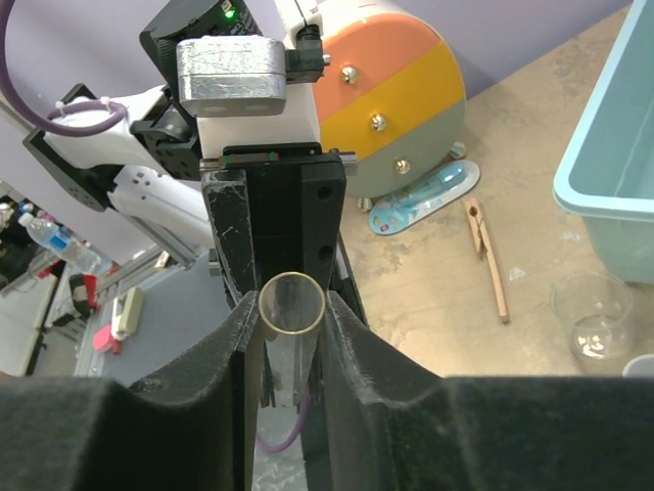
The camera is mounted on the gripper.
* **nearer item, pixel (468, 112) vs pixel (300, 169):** pixel (300, 169)
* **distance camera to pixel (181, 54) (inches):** 6.4
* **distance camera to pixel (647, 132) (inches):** 19.3
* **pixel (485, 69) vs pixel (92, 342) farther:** pixel (92, 342)
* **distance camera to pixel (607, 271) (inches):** 17.9
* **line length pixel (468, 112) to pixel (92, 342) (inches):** 32.8
